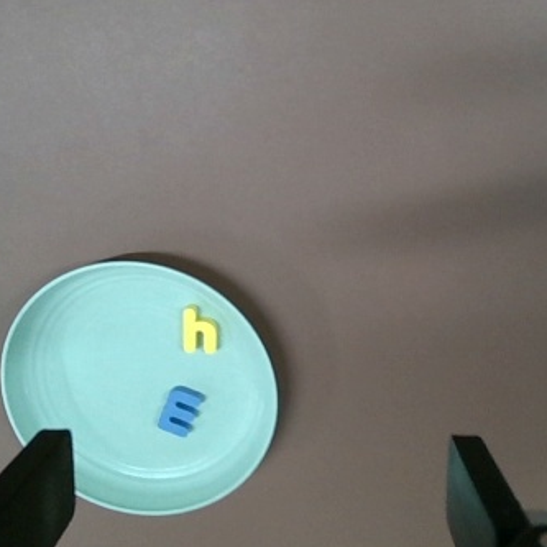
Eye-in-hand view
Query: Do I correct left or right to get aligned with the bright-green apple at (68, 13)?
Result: Not found
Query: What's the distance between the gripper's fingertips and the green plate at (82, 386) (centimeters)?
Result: About 35.3 cm
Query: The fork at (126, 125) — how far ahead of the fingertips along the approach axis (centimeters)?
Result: Fork not visible
